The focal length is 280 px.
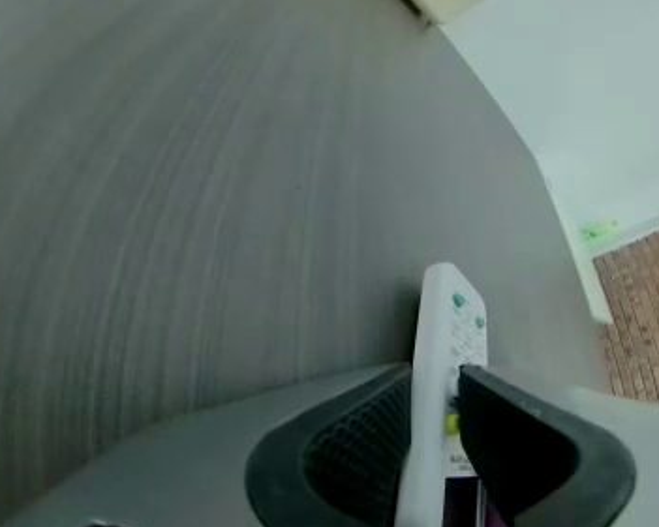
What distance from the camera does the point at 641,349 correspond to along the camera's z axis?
878 millimetres

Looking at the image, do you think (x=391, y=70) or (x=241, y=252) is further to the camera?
(x=391, y=70)

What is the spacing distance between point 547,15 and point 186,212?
2.585ft

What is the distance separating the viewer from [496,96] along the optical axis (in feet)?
1.964

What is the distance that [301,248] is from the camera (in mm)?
104

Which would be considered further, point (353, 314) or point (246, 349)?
point (353, 314)

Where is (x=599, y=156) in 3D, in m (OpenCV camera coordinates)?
(1.013, -0.410, 0.708)

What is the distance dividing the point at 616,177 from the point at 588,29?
831mm

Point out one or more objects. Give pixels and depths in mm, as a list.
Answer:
- white remote control (445, 376): 102 mm

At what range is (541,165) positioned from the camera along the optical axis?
0.810 m

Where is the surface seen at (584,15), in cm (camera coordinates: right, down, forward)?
(53.9, -58.5, 32.4)

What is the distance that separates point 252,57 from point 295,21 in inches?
2.43

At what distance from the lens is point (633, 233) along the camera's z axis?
0.968m

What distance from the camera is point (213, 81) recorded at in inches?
3.98

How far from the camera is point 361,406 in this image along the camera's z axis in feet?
0.253

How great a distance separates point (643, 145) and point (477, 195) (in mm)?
1186

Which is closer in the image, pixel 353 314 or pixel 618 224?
pixel 353 314

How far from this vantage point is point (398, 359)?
0.371 ft
